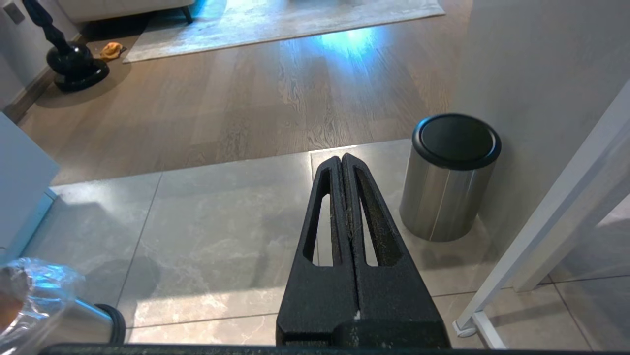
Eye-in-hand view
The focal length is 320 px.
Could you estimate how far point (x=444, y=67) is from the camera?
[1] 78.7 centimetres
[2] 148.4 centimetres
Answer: [2]
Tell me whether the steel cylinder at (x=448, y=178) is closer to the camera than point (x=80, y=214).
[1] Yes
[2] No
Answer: [1]
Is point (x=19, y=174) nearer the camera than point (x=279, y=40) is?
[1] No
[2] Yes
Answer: [2]
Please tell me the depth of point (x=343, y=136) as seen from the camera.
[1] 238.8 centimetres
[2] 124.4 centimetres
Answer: [2]
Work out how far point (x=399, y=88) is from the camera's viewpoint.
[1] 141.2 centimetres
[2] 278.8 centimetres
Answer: [1]
